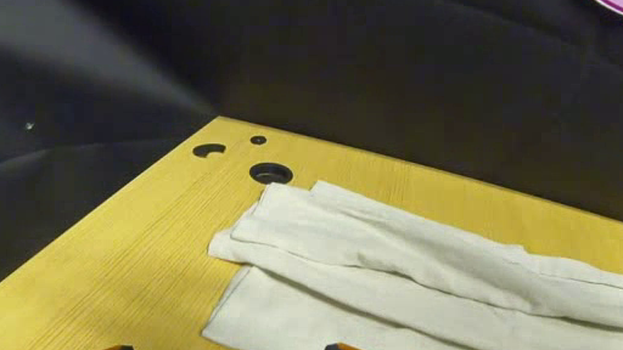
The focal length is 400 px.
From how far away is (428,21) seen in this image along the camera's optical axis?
38.1 cm

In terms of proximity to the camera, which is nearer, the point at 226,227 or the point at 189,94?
the point at 226,227

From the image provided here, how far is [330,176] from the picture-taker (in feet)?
1.566

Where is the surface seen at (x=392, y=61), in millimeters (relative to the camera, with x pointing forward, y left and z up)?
(432, -99, 148)

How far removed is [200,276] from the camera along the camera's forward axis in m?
0.290

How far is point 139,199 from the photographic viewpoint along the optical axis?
1.206 feet

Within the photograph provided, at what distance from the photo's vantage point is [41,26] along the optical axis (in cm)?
41.9

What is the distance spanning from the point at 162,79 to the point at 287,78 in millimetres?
190

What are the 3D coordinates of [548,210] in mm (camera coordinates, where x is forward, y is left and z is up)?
(481, -343, -54)

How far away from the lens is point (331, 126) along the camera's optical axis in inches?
20.90

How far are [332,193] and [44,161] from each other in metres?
0.465

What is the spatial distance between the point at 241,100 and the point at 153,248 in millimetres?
301

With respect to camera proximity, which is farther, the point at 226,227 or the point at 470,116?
the point at 470,116

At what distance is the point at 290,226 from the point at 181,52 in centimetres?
31.4

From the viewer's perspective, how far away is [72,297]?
23.4 cm

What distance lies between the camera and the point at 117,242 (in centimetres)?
30.2

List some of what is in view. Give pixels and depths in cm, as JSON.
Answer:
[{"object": "yellow wooden table", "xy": [132, 305], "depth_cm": 24.5}]

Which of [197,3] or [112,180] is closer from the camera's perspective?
[197,3]
